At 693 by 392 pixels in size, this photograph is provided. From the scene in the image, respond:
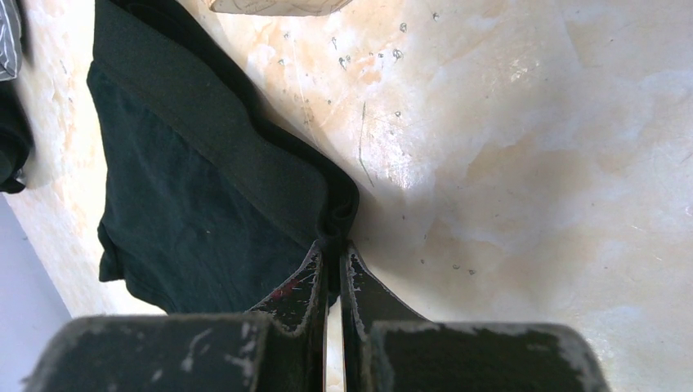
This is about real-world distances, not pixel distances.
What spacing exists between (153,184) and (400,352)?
22.8 cm

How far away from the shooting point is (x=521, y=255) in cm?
10.8

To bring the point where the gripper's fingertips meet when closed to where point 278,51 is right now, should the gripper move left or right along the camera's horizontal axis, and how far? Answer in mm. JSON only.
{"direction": "left", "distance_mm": 22}

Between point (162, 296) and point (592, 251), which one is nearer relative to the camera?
point (592, 251)

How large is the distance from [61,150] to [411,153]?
364 millimetres

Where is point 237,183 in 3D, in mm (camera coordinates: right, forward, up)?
(-53, 172, 7)

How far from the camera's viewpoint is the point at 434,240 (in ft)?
0.41

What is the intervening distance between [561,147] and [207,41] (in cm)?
14.8

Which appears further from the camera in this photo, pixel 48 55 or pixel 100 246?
pixel 100 246

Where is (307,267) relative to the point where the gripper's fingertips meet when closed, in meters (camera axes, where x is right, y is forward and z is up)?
(-0.008, -0.041, -0.001)

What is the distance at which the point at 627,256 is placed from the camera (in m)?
0.09

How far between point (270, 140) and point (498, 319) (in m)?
0.11

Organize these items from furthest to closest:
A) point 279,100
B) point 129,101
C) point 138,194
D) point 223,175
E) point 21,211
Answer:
point 21,211 → point 138,194 → point 129,101 → point 223,175 → point 279,100

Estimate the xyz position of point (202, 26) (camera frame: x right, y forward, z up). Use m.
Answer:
(-0.065, 0.157, 0.077)

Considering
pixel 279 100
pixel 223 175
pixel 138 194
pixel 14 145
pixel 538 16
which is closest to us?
pixel 538 16

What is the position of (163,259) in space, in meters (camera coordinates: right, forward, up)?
(-0.134, 0.257, -0.045)

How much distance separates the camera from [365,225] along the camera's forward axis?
5.57 inches

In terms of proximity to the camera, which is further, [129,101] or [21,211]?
[21,211]

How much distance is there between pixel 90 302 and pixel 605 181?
61.6 cm

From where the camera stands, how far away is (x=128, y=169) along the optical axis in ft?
0.76

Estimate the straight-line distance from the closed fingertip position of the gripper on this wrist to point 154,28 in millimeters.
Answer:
134

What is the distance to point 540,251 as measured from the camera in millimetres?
105

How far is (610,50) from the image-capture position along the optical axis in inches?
3.13

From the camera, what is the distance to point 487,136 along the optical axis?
0.335ft

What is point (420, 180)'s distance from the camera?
0.394ft

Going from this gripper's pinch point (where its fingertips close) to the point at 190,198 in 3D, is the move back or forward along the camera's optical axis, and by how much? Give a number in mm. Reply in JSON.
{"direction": "forward", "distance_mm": 54}

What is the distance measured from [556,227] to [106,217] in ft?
0.97
